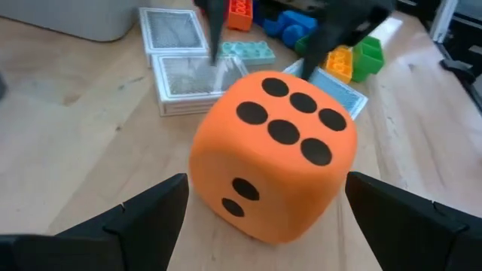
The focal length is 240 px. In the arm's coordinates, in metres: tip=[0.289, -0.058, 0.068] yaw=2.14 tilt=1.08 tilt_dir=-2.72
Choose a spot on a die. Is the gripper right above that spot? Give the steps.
Die: at (275, 153)
Where the gripper would land: (265, 180)
Gap right in the picture ≈ 0.001 m
Gap up in the picture ≈ 0.008 m
Picture right, in the arm's axes = (cos(yaw), sin(yaw)) = (cos(2.14), sin(2.14)) = (-0.539, 0.842)
Picture up, in the arm's axes = (-sin(yaw), cos(yaw)) = (-0.842, -0.539)
Move = gap right × picture right + gap up × picture up = 0.001 × (-0.539, 0.842) + 0.008 × (-0.842, -0.539) = (-0.007, -0.003) m
Goal = tip + move = (0.289, -0.058) + (-0.007, -0.003) = (0.282, -0.061) m
Length of the move = √((-0.007)² + (-0.003)²) = 0.008 m
Lined up (within 0.02 m)? 0.008 < 0.02, so yes
